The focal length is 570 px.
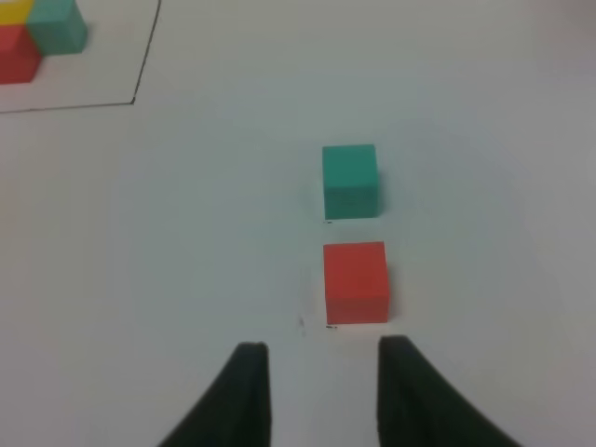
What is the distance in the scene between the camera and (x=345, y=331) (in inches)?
14.73

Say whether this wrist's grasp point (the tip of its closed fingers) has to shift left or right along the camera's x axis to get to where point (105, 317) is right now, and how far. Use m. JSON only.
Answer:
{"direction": "left", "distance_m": 0.135}

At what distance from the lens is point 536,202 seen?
0.43m

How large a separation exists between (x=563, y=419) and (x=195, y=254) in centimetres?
26.2

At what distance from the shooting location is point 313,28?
57.1cm

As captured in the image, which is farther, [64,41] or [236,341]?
[64,41]

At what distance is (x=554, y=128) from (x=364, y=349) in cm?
25.4

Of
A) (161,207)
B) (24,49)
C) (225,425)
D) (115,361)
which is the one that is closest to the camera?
(225,425)

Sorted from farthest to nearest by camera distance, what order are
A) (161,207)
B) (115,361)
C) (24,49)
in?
1. (24,49)
2. (161,207)
3. (115,361)

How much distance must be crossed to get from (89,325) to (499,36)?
444mm

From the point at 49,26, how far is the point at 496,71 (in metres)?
0.41

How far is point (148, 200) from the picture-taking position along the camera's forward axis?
0.45 meters

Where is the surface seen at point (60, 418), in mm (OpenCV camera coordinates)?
(-146, 119, 350)

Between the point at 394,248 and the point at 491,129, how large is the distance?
5.76 inches

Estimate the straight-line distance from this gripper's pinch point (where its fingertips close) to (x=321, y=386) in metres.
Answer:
0.24

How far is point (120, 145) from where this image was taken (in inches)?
19.18

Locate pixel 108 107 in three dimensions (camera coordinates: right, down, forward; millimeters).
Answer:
(-173, -106, 517)

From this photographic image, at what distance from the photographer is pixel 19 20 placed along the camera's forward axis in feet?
1.72

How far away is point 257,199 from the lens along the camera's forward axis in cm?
44.5

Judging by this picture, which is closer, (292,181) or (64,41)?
(292,181)

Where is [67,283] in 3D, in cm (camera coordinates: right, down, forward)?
(-16.6, 4.2, 40.8)

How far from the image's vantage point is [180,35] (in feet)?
1.89

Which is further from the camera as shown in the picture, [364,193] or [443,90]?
[443,90]

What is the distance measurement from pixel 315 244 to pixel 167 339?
0.12 m

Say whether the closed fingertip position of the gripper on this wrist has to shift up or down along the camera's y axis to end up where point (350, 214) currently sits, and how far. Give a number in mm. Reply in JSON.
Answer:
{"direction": "up", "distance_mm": 37}

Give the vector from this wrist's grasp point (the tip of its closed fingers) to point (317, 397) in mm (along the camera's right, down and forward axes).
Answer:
(8, 76, 229)

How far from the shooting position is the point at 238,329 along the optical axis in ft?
1.25
